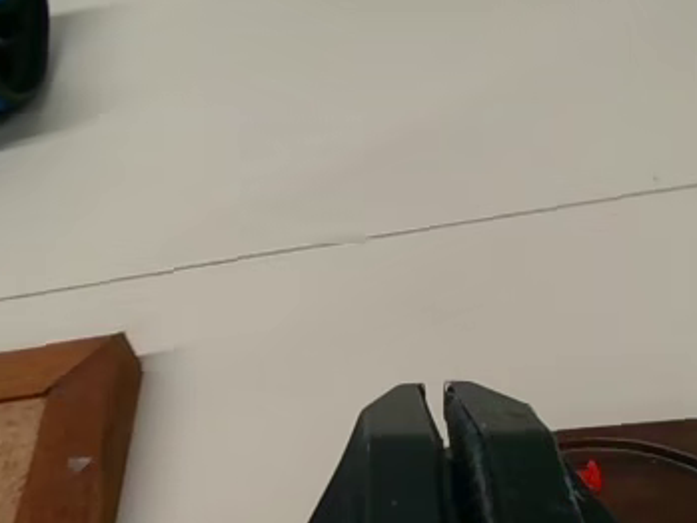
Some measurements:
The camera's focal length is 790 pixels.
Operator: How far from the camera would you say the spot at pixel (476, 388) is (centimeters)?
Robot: 9.0 centimeters.
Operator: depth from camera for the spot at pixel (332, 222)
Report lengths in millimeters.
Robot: 281 millimeters.
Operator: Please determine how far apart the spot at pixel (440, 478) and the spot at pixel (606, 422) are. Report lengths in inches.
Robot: 5.7 inches.
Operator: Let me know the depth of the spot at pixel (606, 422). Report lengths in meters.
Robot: 0.201 meters.
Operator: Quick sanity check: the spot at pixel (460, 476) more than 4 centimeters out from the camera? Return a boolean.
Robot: True
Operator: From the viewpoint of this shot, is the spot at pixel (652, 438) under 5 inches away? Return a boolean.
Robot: False
